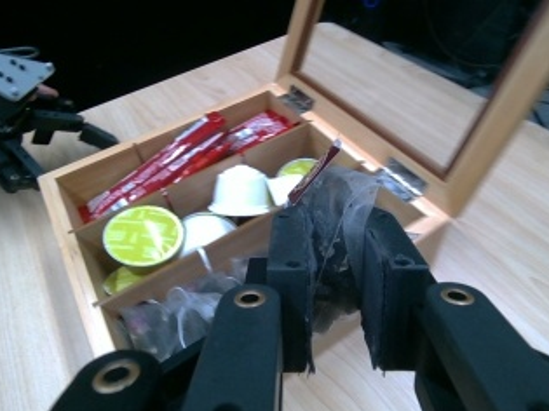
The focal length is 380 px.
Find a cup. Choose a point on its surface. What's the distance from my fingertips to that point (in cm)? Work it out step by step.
Where the fingertips would meet: pixel (327, 231), depth ≈ 11.2 cm
Cup: pixel (239, 190), depth ≈ 28.8 cm
Forward = object depth − fingertip depth = 28.8 − 11.2 = 17.6 cm
Right of the fingertips ≈ -5.3 cm
Down from the fingertips ≈ -2.0 cm
Distance = √(forward² + right² + down²) = √(17.6² + (-5.3)² + (-2.0)²) = 18.5 cm
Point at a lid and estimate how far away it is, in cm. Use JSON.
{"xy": [424, 126], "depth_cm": 27.4}
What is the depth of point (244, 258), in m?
0.27
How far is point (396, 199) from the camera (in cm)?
27.6
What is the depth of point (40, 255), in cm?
34.8
